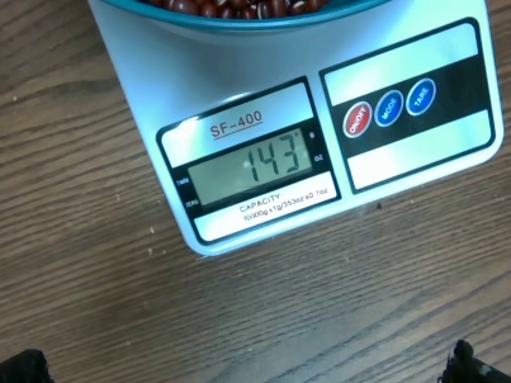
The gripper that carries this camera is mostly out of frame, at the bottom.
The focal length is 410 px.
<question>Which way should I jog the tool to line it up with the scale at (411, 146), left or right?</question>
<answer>Right</answer>
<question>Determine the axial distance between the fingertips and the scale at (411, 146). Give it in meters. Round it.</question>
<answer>~0.11 meters</answer>
